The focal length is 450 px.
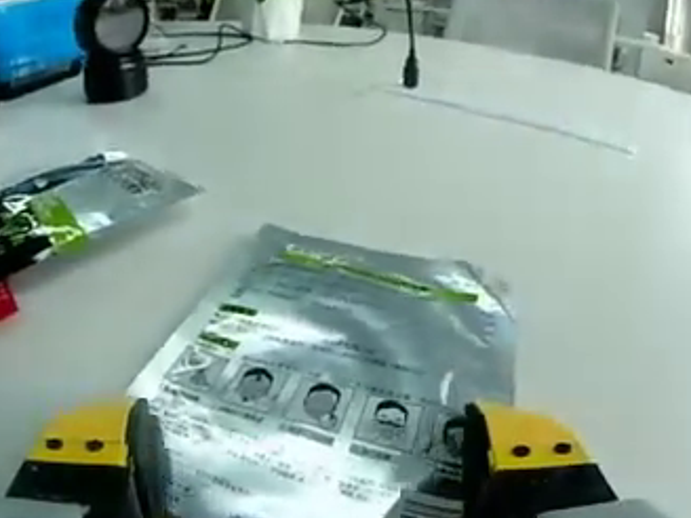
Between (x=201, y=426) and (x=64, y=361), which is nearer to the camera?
(x=201, y=426)

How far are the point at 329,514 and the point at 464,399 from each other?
5.5 centimetres

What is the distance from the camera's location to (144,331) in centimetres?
15.6

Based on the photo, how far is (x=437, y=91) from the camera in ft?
1.570

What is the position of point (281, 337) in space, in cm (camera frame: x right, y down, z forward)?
(-2.2, 2.7, 15.1)

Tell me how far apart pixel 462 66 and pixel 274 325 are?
623 mm

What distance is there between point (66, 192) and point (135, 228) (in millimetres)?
50

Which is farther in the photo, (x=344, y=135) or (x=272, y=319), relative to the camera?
(x=344, y=135)

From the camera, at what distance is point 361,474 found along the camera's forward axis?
0.353 feet

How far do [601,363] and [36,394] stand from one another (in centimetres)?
20.5

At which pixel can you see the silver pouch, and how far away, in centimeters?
(331, 413), 12.4 centimeters

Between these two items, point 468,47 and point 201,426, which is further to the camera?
point 468,47

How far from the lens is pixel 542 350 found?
157mm

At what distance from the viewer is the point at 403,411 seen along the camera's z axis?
12.6 centimetres

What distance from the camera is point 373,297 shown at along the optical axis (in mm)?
170

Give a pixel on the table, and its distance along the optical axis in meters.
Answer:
(679, 285), 0.187 meters

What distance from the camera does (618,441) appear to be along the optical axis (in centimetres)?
12.0

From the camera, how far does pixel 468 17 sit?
0.997 m

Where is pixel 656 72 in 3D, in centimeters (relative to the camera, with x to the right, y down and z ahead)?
(197.4, -107.3, 212.1)
